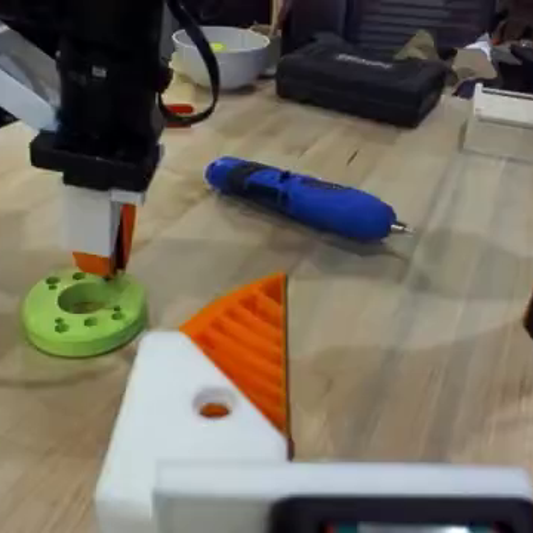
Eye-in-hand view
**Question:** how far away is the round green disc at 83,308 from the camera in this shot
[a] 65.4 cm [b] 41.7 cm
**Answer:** b

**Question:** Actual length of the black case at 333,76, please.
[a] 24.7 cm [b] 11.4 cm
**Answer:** a

